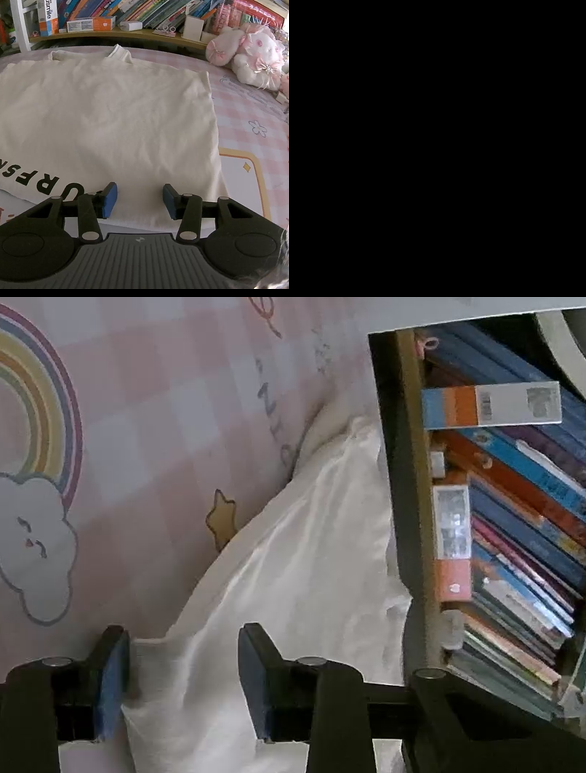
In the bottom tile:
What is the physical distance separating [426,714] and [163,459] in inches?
5.14

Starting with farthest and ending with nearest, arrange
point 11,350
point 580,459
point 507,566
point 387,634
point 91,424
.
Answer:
point 507,566
point 580,459
point 387,634
point 91,424
point 11,350

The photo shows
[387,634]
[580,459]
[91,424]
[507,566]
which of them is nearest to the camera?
[91,424]

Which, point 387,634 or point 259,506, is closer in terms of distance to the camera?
point 259,506

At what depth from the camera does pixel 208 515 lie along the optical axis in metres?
0.210

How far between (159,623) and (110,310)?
105mm

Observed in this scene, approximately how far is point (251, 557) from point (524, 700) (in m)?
0.634

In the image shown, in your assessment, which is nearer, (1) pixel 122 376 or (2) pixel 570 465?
(1) pixel 122 376

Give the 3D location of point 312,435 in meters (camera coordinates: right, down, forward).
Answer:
(0.012, -0.059, 0.323)

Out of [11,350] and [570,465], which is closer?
[11,350]

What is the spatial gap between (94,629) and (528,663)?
2.166 feet

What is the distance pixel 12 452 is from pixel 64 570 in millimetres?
36

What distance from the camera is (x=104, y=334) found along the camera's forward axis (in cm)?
15.4

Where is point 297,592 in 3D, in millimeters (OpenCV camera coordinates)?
(2, 27, 253)

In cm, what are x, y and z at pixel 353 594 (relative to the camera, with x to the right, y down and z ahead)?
(3.9, 3.7, 34.5)

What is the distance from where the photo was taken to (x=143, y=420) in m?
0.172

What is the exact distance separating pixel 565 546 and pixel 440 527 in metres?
0.172

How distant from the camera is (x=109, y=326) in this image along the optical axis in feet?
0.511

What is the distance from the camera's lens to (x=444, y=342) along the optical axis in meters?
0.544

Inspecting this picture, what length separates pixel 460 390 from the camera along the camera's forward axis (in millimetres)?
498

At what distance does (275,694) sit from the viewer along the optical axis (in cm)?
10.9

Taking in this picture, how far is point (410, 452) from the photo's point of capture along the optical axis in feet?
1.865

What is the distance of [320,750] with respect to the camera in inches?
2.93
